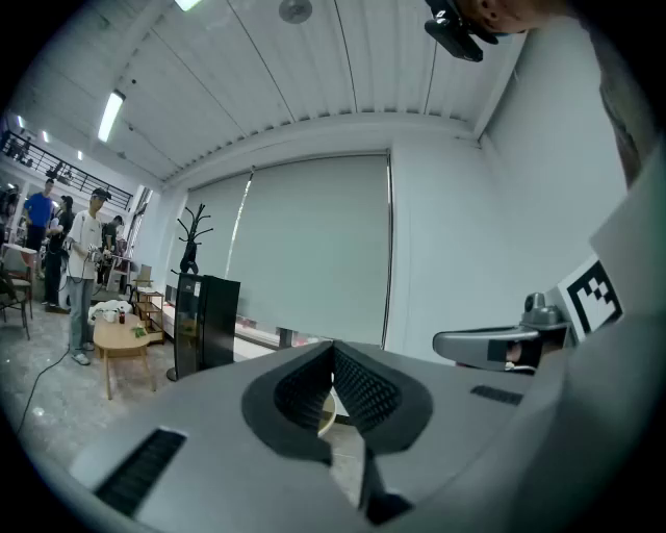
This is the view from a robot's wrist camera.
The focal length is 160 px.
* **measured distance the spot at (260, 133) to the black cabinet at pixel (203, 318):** 2.2 m
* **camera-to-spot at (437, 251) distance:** 1.0 m
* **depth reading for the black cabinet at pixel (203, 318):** 0.9 m
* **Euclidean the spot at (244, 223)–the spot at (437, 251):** 2.0 m
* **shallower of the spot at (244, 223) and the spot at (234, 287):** The spot at (234, 287)
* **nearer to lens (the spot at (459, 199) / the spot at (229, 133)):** The spot at (459, 199)
